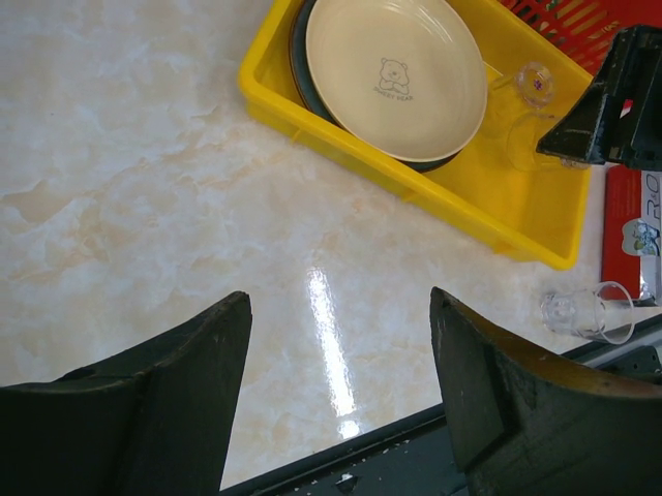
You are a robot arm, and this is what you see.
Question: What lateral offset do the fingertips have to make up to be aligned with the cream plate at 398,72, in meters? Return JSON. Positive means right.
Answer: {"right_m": 0.060}

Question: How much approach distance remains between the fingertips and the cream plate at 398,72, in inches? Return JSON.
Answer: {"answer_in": 12.9}

